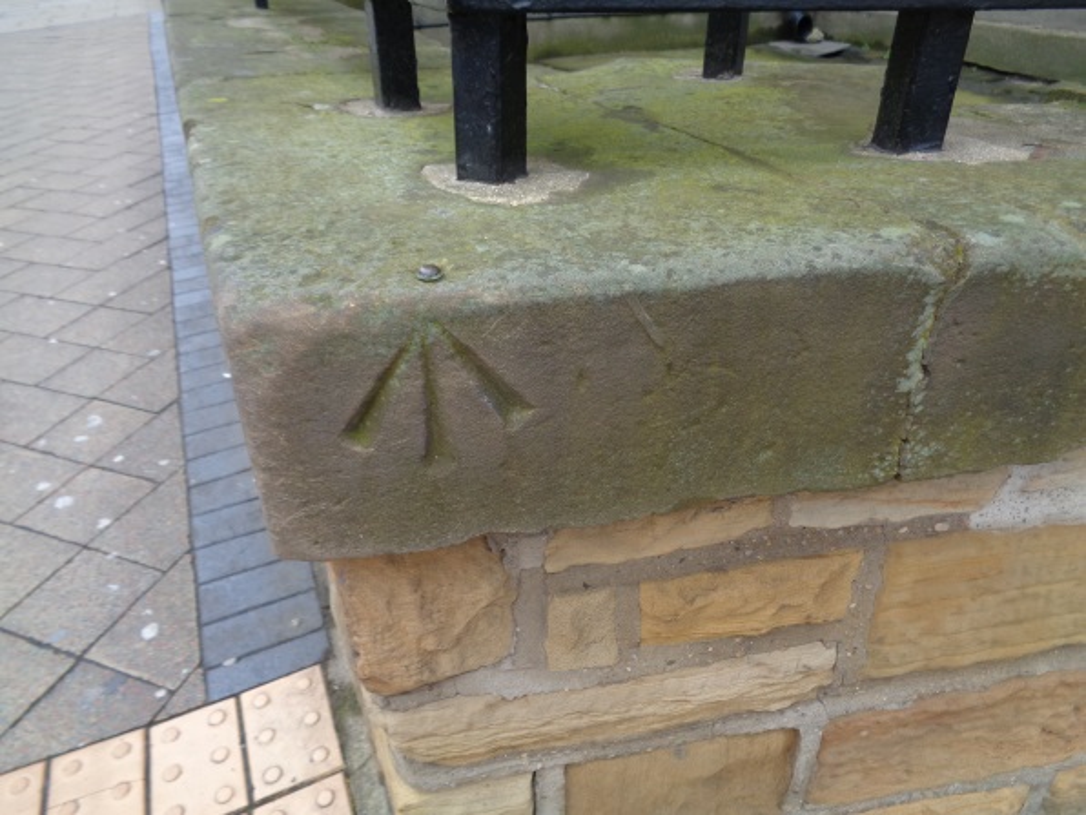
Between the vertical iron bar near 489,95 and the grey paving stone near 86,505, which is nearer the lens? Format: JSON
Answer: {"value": "vertical iron bar"}
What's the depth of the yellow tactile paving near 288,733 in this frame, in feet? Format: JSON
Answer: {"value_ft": 5.5}
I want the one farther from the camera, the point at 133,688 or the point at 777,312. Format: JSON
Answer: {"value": "point at 133,688"}
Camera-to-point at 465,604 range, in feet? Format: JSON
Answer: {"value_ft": 4.0}
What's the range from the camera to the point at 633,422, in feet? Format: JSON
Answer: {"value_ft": 3.6}
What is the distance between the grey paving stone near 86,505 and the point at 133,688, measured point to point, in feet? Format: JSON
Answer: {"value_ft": 1.7}
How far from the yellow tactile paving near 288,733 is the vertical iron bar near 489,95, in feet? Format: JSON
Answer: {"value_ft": 3.1}
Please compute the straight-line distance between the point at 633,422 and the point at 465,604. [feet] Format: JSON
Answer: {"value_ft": 0.9}
